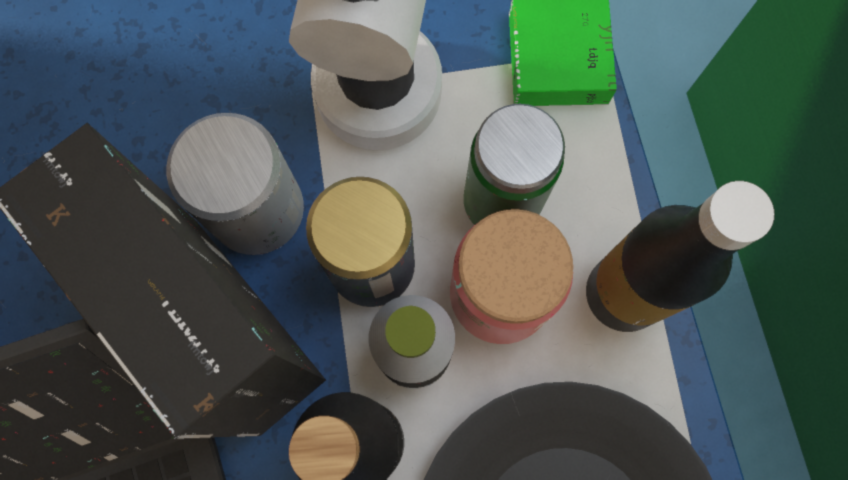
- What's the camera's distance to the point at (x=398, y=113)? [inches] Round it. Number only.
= 24
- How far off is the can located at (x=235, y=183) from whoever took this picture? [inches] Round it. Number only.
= 20
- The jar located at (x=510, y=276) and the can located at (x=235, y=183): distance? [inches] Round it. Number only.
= 7
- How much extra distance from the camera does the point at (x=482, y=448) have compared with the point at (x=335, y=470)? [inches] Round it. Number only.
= 8
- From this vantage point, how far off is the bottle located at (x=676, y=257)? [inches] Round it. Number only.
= 17
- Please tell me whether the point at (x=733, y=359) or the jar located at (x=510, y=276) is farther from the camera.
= point at (x=733, y=359)
